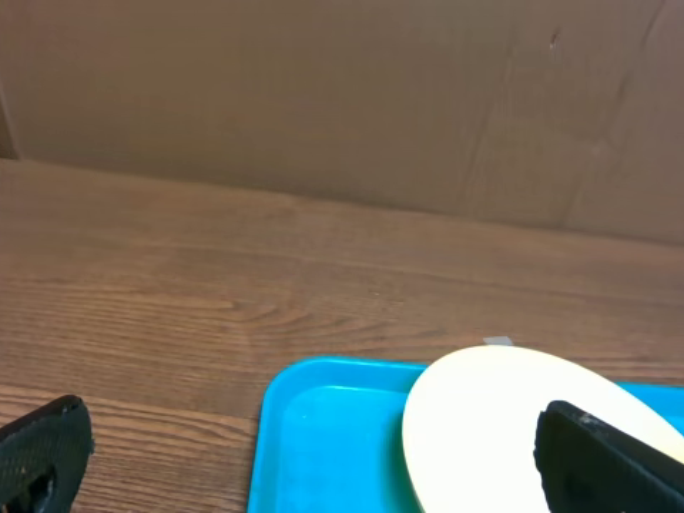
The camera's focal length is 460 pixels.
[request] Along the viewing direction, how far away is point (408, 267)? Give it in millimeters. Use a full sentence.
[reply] Point (408, 267) lies at roughly 489 millimeters from the camera.
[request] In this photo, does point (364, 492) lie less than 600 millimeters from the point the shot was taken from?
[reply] yes
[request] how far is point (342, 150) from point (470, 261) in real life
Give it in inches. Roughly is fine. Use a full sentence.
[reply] The 3D distance between point (470, 261) and point (342, 150) comes to 8 inches.
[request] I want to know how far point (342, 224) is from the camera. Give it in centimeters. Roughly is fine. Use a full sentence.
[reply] From where the picture was taken, point (342, 224) is about 55 centimeters away.
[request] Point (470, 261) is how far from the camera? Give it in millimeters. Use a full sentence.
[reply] The distance between the lens and point (470, 261) is 519 millimeters.
